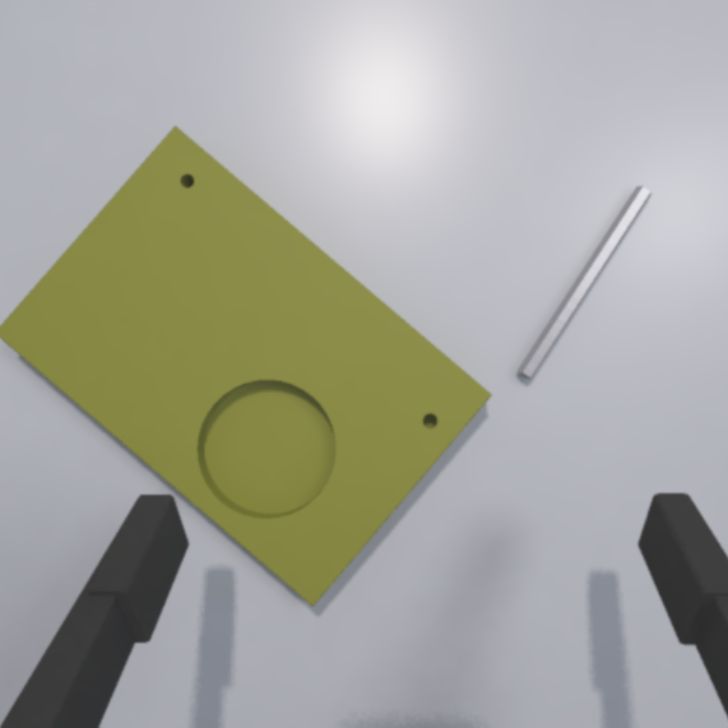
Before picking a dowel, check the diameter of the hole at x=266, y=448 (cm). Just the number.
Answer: 4.2
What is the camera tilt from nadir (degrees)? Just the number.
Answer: 4
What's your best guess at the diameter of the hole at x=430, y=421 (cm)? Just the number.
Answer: 0.5
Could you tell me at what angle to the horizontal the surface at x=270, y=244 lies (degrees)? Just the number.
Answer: 0
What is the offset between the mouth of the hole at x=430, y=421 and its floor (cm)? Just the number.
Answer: 0.6
